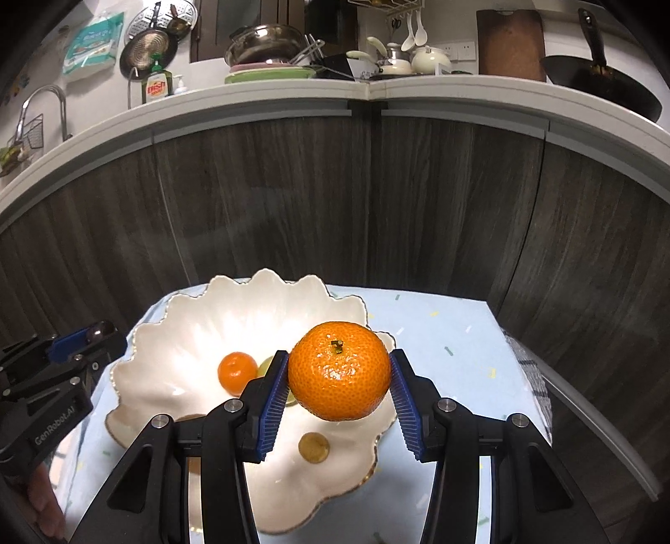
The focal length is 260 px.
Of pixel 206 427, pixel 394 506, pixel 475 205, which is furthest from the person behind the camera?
pixel 475 205

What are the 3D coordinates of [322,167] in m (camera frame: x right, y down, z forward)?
(-0.033, -0.250, 0.495)

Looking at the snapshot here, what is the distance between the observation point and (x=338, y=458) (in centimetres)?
17.6

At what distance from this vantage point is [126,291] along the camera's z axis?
395 millimetres

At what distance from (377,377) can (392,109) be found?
51.2 cm

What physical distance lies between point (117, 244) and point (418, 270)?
607 millimetres

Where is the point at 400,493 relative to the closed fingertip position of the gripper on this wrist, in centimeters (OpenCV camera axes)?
(5.1, 13.8, 3.4)

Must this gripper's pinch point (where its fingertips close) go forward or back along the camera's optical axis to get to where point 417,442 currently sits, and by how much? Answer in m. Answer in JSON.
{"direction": "back", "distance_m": 0.066}

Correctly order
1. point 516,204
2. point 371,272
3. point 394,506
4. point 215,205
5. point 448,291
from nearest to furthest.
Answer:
point 394,506 → point 516,204 → point 215,205 → point 448,291 → point 371,272

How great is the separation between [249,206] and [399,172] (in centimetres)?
30.4

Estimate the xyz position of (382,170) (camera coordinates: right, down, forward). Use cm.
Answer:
(9.5, -25.4, 51.5)

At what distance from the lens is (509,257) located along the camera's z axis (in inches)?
12.73

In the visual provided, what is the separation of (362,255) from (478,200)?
14.76 inches

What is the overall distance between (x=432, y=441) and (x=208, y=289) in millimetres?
302

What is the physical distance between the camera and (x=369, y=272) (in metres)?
0.70

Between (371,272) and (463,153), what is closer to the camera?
(463,153)

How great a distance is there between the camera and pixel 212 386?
24.8 centimetres

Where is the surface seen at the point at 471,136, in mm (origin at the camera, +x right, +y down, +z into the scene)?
(201, -229, 303)

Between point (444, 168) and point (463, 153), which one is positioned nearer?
point (463, 153)

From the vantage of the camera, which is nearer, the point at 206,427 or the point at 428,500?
the point at 206,427

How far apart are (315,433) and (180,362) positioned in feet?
0.60

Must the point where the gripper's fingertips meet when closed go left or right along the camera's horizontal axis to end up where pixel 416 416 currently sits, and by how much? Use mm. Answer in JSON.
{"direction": "right", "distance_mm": 22}

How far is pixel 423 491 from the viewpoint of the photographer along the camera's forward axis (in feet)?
0.53

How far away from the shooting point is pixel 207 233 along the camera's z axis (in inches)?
17.46

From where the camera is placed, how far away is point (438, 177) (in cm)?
39.4

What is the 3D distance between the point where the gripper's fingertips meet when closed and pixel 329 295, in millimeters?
162

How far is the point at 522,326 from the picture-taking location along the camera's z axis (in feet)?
1.08
